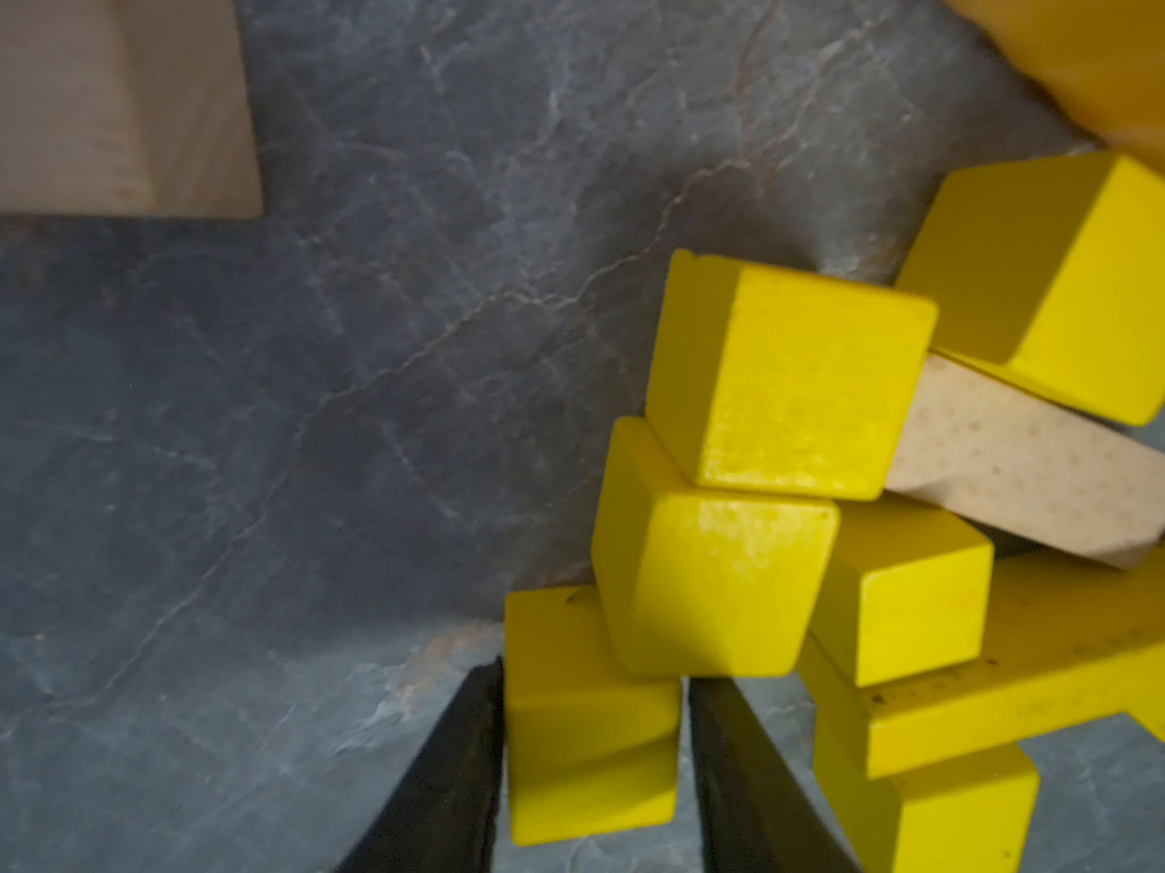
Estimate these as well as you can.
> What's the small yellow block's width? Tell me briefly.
2.7 cm wide.
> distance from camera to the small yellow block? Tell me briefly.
Around 8.4 cm.
